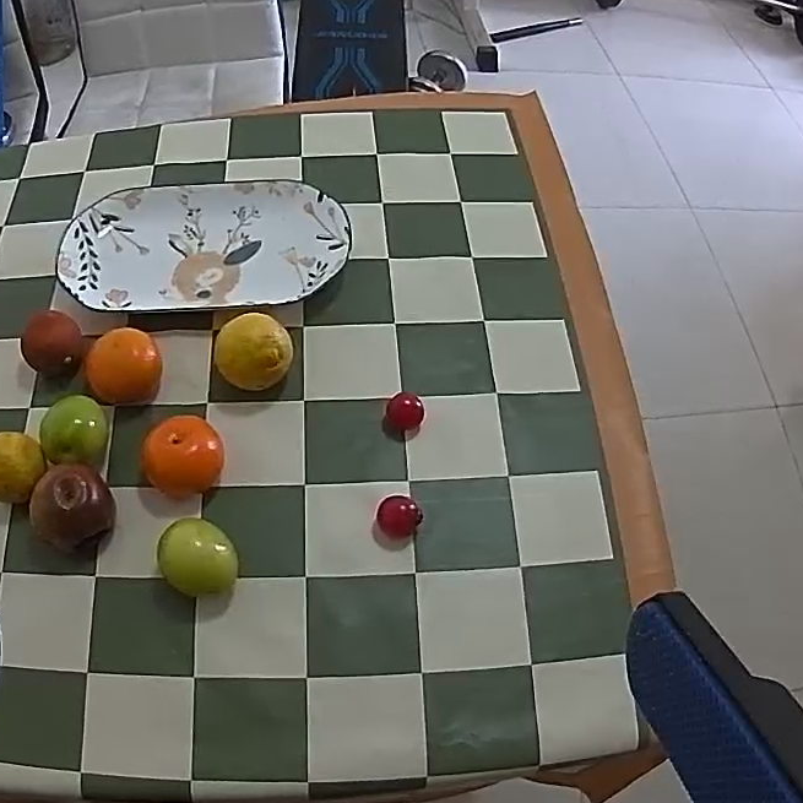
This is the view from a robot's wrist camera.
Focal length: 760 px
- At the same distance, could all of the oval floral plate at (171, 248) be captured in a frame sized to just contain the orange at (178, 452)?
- no
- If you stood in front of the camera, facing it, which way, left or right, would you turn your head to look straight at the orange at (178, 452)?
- right
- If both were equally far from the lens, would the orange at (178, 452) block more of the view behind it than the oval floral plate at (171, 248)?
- no
